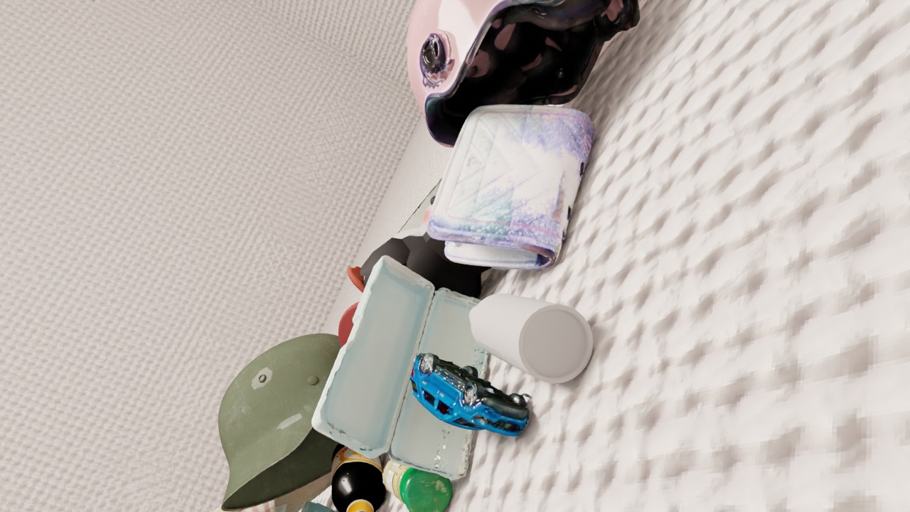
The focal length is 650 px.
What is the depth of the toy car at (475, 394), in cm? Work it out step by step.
Opposite edges: (410, 379), (529, 418)
Real span ≈ 9.7 cm
Apparent span = √((529 - 410)² + (418 - 379)²) = 125 px
Distance = focal length × real span / apparent span = 650 × 9.7 / 125 = 50.4 cm
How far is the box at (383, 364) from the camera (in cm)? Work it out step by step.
Opposite edges: (442, 288), (373, 457)
Real span ≈ 16.6 cm
Apparent span = √((442 - 373)² + (457 - 288)²) = 183 px
Distance = focal length × real span / apparent span = 650 × 16.6 / 183 = 59.0 cm
